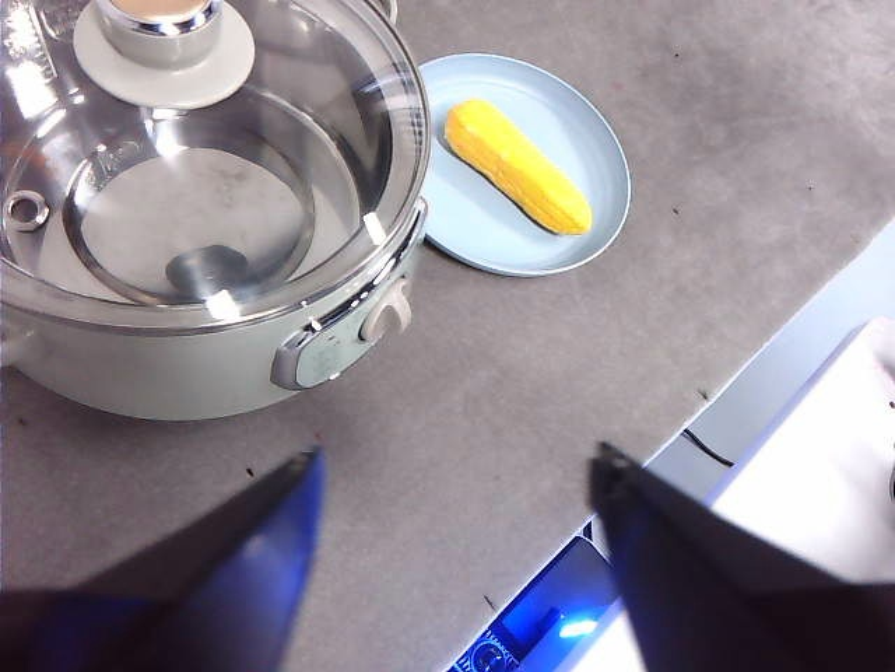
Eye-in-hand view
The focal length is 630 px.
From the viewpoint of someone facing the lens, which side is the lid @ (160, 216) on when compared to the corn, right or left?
Right.
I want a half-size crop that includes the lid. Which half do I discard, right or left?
Right.
